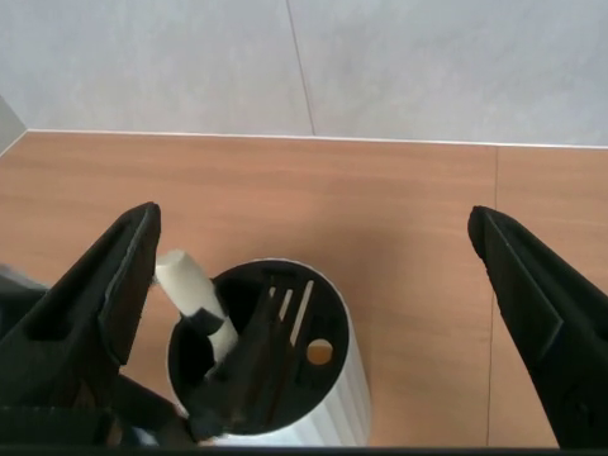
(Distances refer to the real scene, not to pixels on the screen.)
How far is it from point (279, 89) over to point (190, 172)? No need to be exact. Roughly 0.26m.
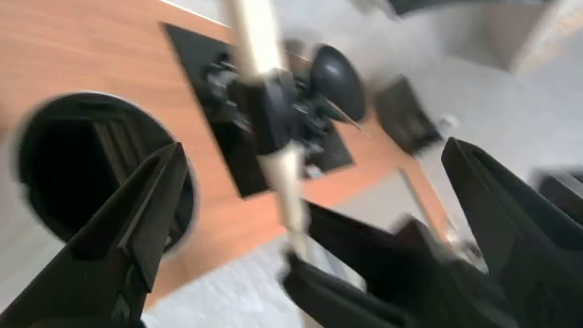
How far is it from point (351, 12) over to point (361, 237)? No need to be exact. Roughly 1.06m.
